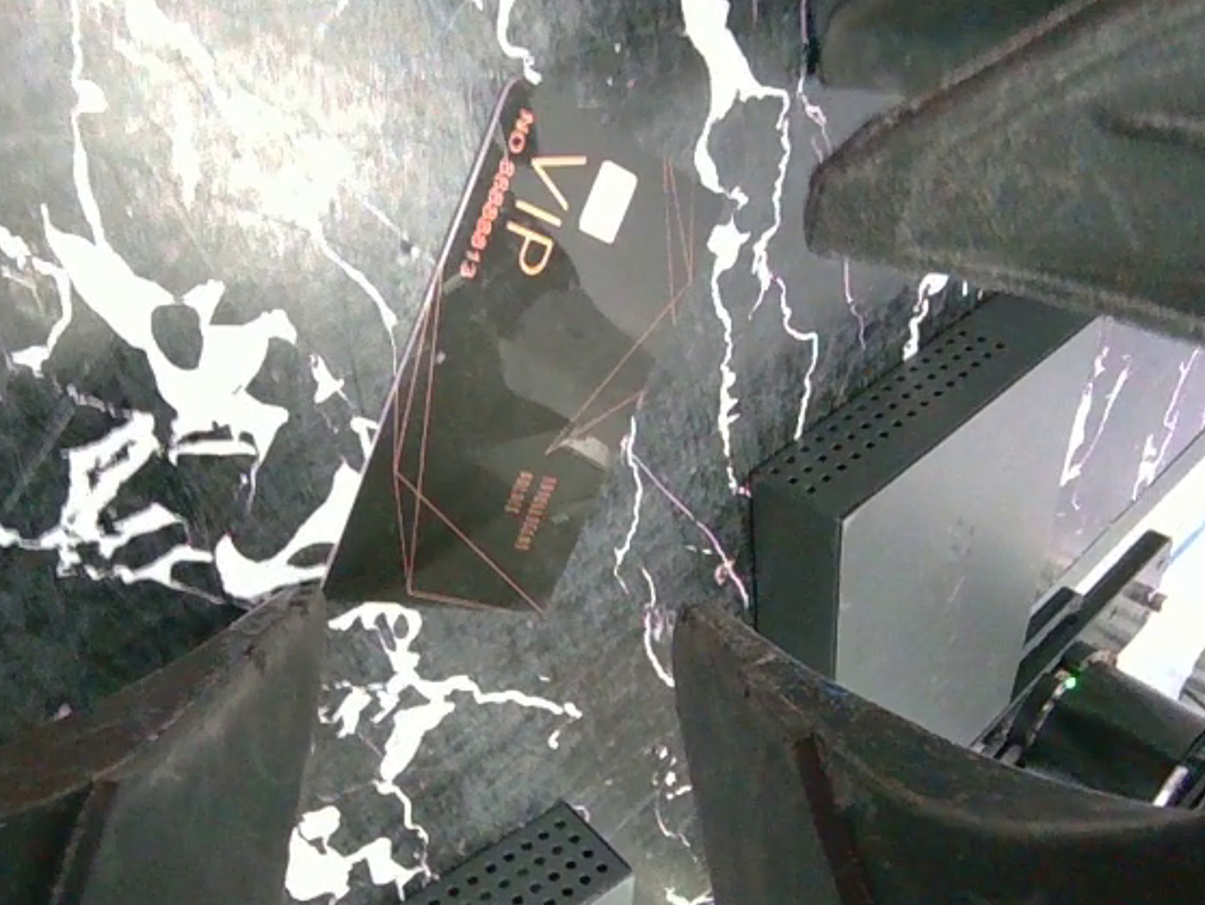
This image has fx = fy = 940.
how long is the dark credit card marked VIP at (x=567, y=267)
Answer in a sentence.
Based on the photo, the length of the dark credit card marked VIP at (x=567, y=267) is estimated at 0.083m.
